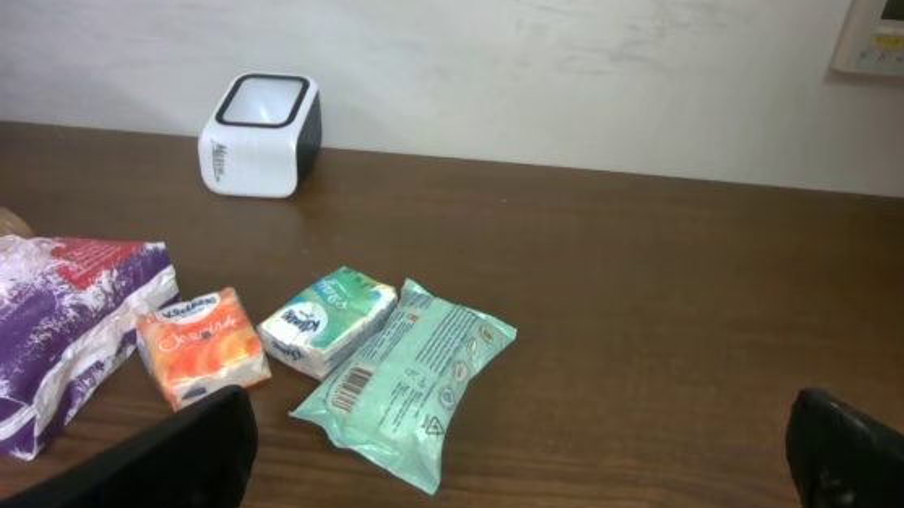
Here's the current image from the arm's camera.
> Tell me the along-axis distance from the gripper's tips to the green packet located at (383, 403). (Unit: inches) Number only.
5.1
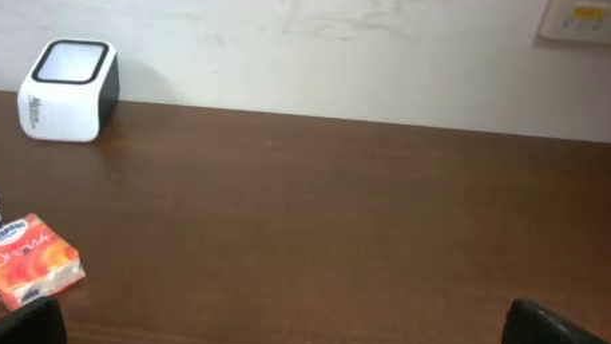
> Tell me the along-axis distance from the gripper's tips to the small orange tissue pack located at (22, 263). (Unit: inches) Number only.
6.6
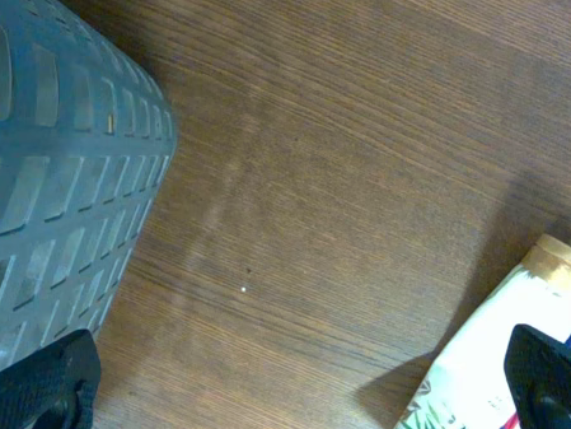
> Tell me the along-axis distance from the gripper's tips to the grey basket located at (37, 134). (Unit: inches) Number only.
2.0
